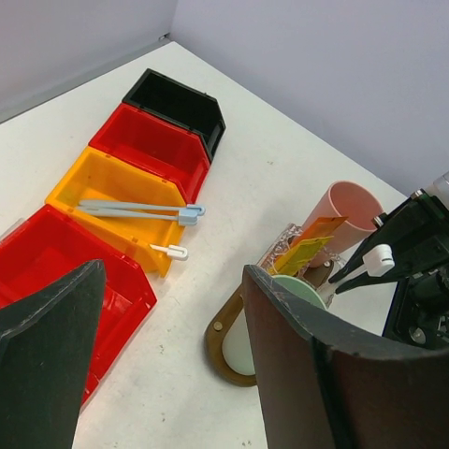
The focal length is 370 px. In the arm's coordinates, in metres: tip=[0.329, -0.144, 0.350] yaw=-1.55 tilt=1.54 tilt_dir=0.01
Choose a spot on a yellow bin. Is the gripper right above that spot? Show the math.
Yellow bin: at (97, 177)
Going straight down, the gripper lands at: (99, 418)
Offset right in the picture ≈ -0.053 m
Offset up in the picture ≈ 0.322 m
Picture right, in the arm's axes = (cos(yaw), sin(yaw)) = (cos(-1.55), sin(-1.55)) = (0.021, -1.000)
Picture up, in the arm's axes = (-sin(yaw), cos(yaw)) = (1.000, 0.021)
Move = offset right * picture right + offset up * picture up = -0.053 * (0.021, -1.000) + 0.322 * (1.000, 0.021) = (0.321, 0.060) m
Goal = tip + move = (0.329, -0.144) + (0.321, 0.060) = (0.650, -0.084) m
Length of the move = sqrt(0.321^2 + 0.060^2) = 0.327 m
Lined up (within 0.02 m)? 0.327 >= 0.02, so no
